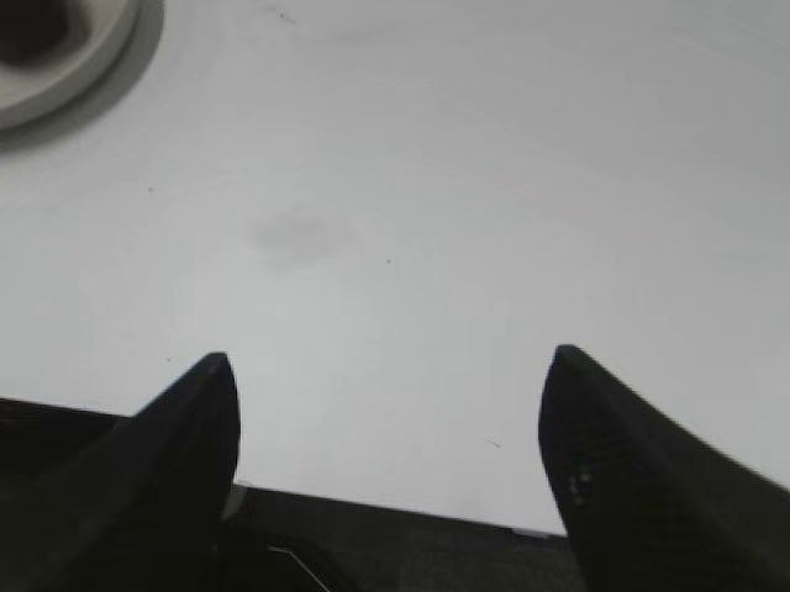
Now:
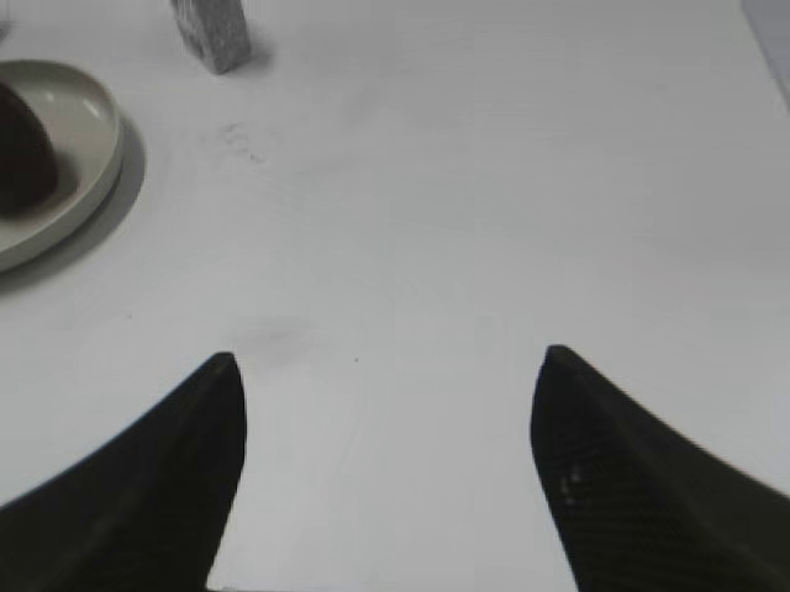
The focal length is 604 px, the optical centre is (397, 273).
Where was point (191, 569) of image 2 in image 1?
on the gripper
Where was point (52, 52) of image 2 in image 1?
out of view
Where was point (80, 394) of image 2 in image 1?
[94, 271]
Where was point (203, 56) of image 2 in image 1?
out of view
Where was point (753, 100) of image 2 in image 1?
out of view
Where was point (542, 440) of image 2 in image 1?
on the gripper
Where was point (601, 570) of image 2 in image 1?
on the gripper
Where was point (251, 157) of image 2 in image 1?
[285, 14]
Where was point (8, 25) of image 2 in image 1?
out of view
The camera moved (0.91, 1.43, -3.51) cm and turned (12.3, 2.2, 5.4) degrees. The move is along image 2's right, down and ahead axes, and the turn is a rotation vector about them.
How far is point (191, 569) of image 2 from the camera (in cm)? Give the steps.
Same point in image 1: it moves with the camera, so can't triangulate
Estimated depth ≈ 9.2 cm
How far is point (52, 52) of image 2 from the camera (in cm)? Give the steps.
Same point in image 1: out of view, so can't triangulate
Estimated depth ≈ 55.1 cm
